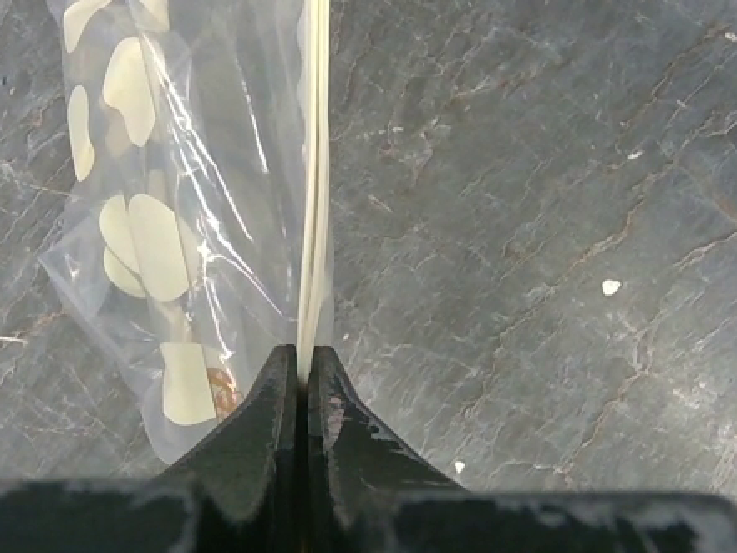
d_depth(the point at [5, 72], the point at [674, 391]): 4.9 cm.
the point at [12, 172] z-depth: 31.7 cm.
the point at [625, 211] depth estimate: 27.6 cm.
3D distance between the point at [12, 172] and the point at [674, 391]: 32.3 cm.
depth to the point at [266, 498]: 7.2 cm.
